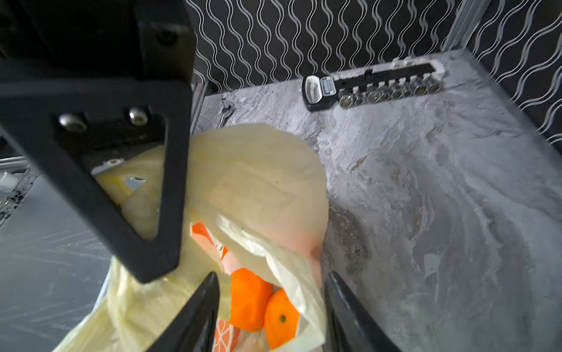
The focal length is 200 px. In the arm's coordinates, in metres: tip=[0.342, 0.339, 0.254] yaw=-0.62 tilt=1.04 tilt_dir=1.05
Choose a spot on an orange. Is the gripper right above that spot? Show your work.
Orange: pixel (244, 316)
Where the gripper would land: (273, 284)
Error right in the image ≈ -0.070 m
Error up in the image ≈ -0.018 m
Image right, in the arm's axes = (cos(yaw), sin(yaw)) = (cos(-0.62), sin(-0.62)) = (0.814, -0.581)
Image up, in the arm's axes = (-sin(yaw), cos(yaw)) = (0.581, 0.814)
Move = error right × image right + error up × image up = -0.070 × (0.814, -0.581) + (-0.018) × (0.581, 0.814) = (-0.067, 0.026) m
Target = tip + move = (0.342, 0.339) + (-0.067, 0.026) = (0.275, 0.365) m
Distance to move = √((-0.067)² + 0.026²) = 0.072 m
Lined up (within 0.02 m)? 0.072 ≥ 0.02, so no
